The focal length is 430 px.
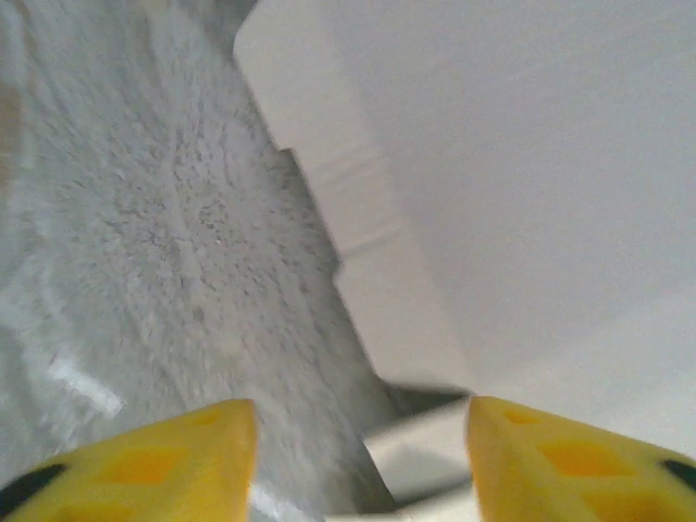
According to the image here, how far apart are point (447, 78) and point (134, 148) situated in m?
0.098

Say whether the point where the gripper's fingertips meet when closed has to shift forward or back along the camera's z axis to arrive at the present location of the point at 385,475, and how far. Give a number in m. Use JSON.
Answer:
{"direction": "forward", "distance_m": 0.042}

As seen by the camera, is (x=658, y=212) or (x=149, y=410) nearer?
(x=149, y=410)

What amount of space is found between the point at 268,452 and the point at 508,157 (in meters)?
0.128

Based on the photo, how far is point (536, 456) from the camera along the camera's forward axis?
0.065m

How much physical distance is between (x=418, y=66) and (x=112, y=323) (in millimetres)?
122

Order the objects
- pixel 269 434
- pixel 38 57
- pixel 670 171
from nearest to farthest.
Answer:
pixel 38 57, pixel 269 434, pixel 670 171

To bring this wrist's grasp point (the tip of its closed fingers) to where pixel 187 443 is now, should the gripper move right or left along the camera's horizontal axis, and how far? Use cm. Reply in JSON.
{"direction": "left", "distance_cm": 2.9}

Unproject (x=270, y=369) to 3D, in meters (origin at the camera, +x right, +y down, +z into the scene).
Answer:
(-0.027, 0.035, 0.137)

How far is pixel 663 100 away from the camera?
156 millimetres

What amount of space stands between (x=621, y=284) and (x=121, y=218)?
171 mm

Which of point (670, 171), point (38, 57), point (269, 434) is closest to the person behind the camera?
point (38, 57)

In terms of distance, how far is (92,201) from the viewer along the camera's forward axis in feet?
0.392

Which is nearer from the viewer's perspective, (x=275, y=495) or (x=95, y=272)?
(x=95, y=272)

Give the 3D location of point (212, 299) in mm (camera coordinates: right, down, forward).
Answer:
(-43, 12, 130)

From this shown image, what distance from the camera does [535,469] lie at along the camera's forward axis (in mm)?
61

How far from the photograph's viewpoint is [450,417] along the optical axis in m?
0.131

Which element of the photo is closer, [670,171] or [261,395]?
[261,395]

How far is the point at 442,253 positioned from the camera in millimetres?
141

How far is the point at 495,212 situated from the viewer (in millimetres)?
145

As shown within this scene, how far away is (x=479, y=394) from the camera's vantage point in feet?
0.483

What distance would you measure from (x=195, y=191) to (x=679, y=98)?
17.5cm

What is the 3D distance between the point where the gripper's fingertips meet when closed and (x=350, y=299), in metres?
0.052

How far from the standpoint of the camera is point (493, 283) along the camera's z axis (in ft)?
0.479

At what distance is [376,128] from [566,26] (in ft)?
0.249

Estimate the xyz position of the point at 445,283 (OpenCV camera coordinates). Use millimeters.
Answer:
(31, 7, 142)

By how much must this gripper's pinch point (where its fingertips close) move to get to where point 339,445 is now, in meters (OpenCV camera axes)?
(-0.006, 0.028, 0.053)
